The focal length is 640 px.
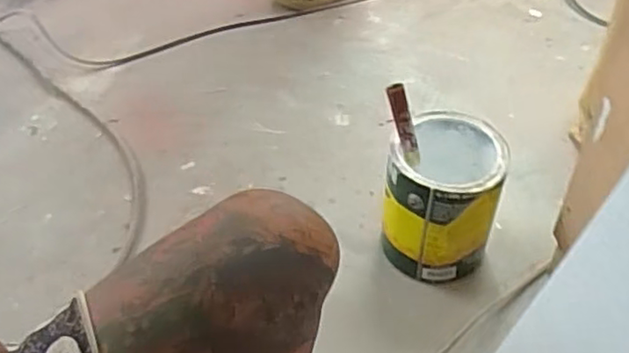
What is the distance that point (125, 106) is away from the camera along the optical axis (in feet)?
4.480

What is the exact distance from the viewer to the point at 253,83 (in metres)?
1.388

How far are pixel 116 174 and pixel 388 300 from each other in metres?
0.576

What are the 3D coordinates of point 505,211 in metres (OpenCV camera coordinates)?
(0.331, 0.060, 1.112)

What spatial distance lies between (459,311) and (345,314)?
0.169 metres

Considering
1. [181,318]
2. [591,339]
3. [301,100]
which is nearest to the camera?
[181,318]

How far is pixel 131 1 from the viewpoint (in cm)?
175.3

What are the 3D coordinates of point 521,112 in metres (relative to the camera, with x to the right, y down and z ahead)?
(0.418, -0.129, 1.296)

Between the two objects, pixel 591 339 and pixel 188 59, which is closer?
pixel 591 339

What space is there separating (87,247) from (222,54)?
60.9 centimetres

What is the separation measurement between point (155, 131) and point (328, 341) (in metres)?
0.602

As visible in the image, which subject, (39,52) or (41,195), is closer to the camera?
(41,195)

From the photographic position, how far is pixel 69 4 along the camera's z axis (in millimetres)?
1766

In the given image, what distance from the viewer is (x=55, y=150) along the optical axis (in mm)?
1307

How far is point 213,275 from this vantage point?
46.3 cm

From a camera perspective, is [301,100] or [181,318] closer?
[181,318]

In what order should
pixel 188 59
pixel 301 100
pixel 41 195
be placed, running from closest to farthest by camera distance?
pixel 41 195
pixel 301 100
pixel 188 59

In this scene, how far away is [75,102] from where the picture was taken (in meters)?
1.384

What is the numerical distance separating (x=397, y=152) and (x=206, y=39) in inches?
32.26

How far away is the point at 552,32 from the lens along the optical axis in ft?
5.032

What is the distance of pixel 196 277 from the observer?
1.514 ft

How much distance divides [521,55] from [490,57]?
0.258 ft

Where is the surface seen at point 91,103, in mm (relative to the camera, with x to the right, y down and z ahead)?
(-479, -158, 1380)
